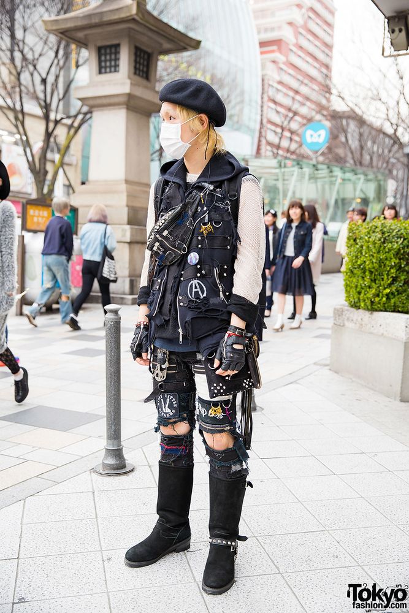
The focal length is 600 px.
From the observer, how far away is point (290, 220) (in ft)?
29.9

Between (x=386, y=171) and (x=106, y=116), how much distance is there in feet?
53.1

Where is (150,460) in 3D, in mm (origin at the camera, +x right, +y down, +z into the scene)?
(-336, 957, 3740)

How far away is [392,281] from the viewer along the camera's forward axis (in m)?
5.42

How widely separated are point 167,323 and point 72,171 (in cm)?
3246

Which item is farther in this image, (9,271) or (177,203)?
(9,271)

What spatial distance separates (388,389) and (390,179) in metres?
31.1

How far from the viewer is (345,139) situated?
1043 inches

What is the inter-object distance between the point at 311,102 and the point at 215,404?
27101mm

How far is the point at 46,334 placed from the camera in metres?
8.45

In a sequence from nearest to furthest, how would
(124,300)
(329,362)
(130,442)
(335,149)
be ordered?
(130,442)
(329,362)
(124,300)
(335,149)

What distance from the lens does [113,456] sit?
351 cm

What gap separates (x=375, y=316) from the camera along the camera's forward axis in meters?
5.52

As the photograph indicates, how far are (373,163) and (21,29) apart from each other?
16984 millimetres

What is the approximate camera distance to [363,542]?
275 cm

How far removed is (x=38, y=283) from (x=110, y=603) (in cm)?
820

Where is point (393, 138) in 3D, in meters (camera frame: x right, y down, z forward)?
(6.05, -5.38, 19.17)

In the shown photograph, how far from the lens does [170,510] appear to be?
262 cm

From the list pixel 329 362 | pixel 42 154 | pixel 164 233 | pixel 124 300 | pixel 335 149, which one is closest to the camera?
pixel 164 233

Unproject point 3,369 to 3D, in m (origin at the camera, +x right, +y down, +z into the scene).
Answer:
(-2.08, 0.66, 6.21)

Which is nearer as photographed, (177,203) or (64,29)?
(177,203)

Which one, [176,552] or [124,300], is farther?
[124,300]

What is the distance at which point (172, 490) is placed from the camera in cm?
261
